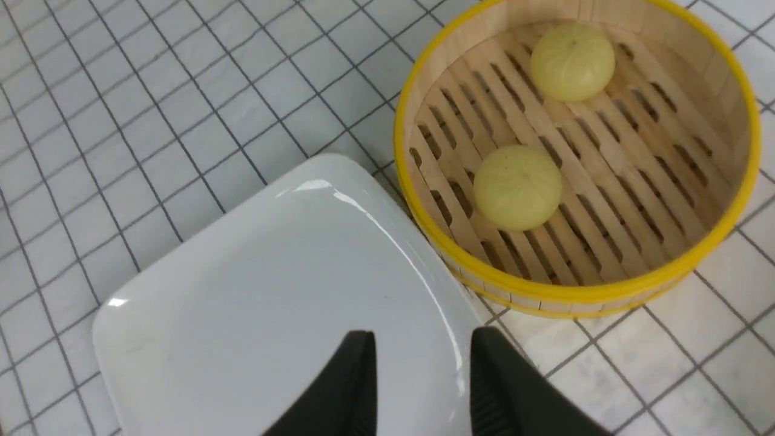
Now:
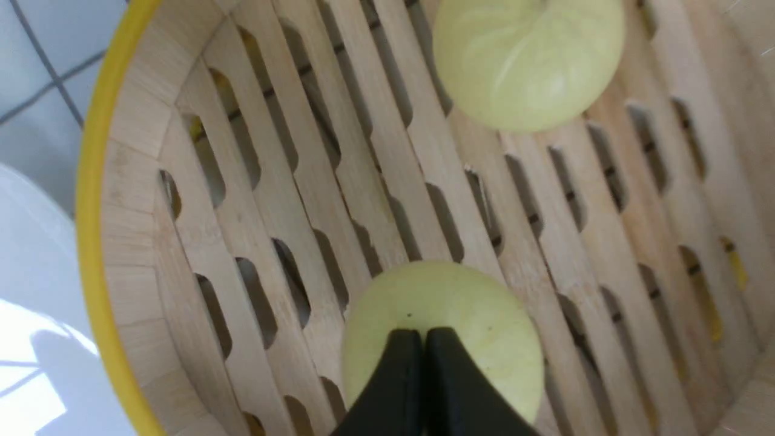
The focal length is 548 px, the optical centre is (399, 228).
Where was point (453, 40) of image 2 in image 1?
[541, 65]
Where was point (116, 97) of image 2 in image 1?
[402, 106]
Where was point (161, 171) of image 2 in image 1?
[410, 148]
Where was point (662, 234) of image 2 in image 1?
[662, 139]
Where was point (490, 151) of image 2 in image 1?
[567, 116]
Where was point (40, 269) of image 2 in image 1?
[347, 213]
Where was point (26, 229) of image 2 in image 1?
[339, 195]
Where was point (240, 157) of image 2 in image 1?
[445, 138]
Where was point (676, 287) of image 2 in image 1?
[674, 162]
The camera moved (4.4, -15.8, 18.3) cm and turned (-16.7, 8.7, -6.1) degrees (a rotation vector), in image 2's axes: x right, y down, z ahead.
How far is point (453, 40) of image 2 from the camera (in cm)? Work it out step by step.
Match in image 1: (541, 65)
Lens distortion: small
Corrected for the turn = (541, 65) rotated by (16.7, -8.7, 6.1) degrees = (495, -108)
Parallax in y = -108 - 40 = -148 px
Pixels from centre = -108 - 228 = -336 px
Depth = (focal length × move down - pixels from centre × move ahead) / parallax = (548 × (-15.8) - (-336) × 18.3) / (-148) = (-8658.4 - (-6148.8)) / (-148) = -2509.6 / (-148) = 17.0 cm
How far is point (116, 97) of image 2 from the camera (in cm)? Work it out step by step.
Match in image 1: (402, 106)
Lens distortion: small
Corrected for the turn = (402, 106) rotated by (16.7, -8.7, 6.1) degrees = (337, -85)
Parallax in x = 337 - 116 = 221 px
Pixels from centre = 337 - 399 = -62 px
Depth = (focal length × move right - pixels from centre × move ahead) / parallax = (548 × 4.4 - (-62) × 18.3) / 221 = (2411.2 - (-1134.6)) / 221 = 3545.8 / 221 = 16.0 cm
